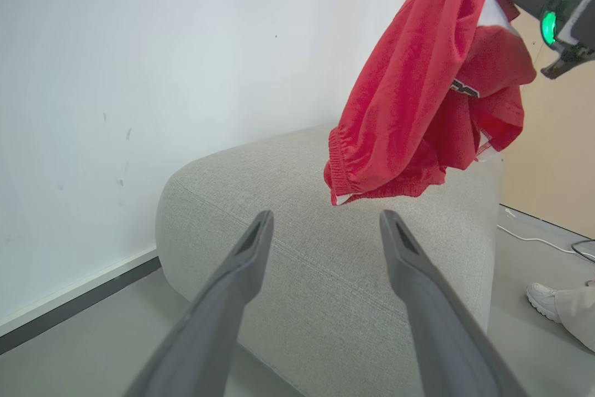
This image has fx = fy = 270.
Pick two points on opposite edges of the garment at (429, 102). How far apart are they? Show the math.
Actual size ≈ 15.0 cm
Edges: (348, 102), (520, 102)
Size in pixels = 520 - 348 = 172 px
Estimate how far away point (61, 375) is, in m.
0.424
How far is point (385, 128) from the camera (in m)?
0.223
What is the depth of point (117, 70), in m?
0.428
